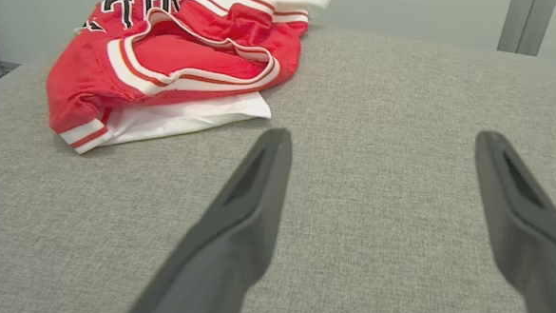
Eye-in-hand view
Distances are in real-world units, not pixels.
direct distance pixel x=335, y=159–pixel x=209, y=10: 0.219 meters
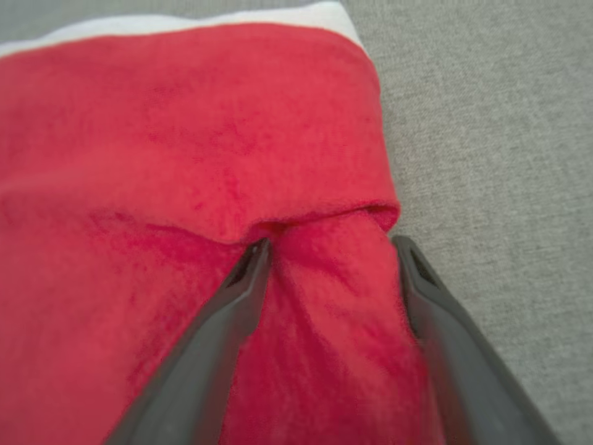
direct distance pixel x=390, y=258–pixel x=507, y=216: 0.043 meters
